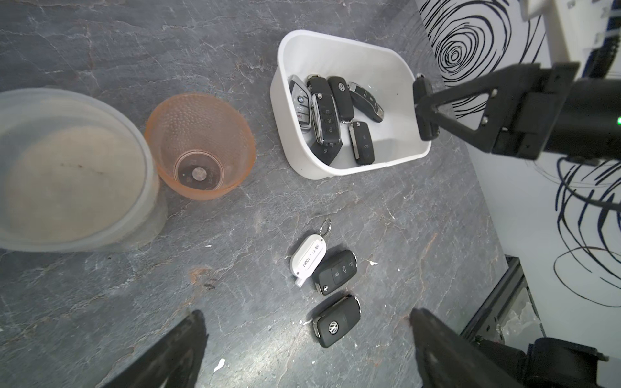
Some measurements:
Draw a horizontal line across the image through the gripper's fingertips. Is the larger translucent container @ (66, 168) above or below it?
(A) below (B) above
B
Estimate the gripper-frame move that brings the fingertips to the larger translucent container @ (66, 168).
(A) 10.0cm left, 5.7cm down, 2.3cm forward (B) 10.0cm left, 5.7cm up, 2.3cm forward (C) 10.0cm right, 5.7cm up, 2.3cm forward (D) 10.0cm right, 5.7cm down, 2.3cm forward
B
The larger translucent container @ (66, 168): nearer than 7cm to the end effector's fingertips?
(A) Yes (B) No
B
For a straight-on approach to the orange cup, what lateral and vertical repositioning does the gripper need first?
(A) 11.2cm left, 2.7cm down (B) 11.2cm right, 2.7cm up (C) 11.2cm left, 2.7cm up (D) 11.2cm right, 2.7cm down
C
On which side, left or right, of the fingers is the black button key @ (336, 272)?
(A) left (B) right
B
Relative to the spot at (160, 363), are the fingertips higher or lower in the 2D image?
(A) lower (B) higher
B
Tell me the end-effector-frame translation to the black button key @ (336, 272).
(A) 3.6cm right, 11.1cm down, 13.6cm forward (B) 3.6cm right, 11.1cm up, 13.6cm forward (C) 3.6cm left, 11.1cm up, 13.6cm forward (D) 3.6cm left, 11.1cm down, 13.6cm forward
A
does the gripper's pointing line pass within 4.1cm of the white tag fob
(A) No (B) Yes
A
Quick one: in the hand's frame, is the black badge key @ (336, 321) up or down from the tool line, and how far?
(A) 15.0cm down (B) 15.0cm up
A
